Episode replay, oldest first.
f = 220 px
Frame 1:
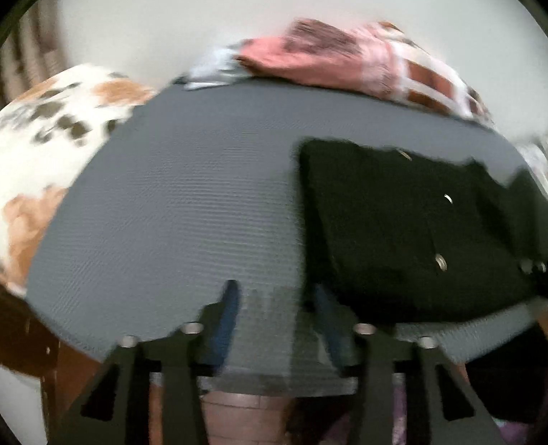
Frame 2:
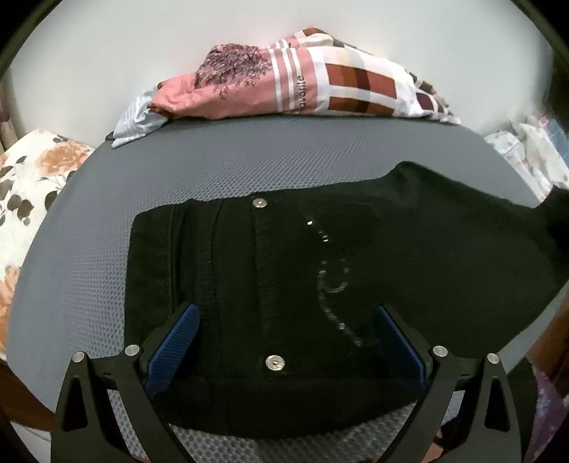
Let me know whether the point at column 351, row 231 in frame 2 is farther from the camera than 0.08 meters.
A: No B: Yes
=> B: Yes
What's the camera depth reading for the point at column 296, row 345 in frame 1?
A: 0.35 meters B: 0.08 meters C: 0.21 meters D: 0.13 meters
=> D: 0.13 meters
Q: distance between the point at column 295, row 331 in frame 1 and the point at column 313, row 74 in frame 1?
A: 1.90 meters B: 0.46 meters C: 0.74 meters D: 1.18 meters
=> B: 0.46 meters
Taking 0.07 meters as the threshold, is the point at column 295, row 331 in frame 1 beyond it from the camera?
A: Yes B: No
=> A: Yes
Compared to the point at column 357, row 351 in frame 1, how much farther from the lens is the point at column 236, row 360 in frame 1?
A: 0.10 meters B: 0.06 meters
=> B: 0.06 meters
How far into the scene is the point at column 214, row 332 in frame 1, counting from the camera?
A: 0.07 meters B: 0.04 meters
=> A: 0.07 meters
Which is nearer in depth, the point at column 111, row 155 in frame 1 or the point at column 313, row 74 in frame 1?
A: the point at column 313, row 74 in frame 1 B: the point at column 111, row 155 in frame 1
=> B: the point at column 111, row 155 in frame 1
